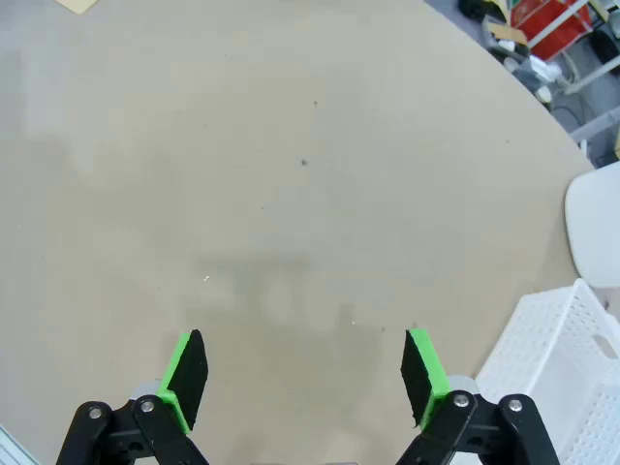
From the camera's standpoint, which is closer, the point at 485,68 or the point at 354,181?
the point at 354,181

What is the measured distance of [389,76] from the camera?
0.954ft

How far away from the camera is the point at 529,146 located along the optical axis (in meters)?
0.314

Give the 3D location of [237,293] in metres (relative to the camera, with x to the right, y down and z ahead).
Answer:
(-0.051, 0.037, 0.243)

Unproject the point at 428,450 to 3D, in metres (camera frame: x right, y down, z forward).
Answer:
(0.028, 0.050, 0.071)

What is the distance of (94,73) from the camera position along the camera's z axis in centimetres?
24.2

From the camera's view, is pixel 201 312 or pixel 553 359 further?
pixel 553 359

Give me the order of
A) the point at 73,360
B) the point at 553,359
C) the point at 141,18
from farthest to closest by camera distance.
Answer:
the point at 553,359 → the point at 141,18 → the point at 73,360

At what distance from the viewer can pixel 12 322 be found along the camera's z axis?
204 millimetres

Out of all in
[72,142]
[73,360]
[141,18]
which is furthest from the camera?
[141,18]

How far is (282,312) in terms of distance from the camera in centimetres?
24.7

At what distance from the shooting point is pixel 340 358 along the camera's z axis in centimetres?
25.0

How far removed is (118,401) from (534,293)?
373 mm

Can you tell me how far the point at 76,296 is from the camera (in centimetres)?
21.9

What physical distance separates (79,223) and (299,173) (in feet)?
0.571

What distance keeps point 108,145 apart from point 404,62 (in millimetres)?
271

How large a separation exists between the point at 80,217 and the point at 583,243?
1.510 ft

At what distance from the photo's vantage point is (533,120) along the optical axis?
0.321 m

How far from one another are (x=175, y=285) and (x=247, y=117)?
0.138m

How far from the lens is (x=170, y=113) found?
0.820 feet

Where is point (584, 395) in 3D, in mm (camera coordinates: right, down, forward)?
(320, 181, 290)

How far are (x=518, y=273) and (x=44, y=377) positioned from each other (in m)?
0.420

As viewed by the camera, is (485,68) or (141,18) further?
(485,68)
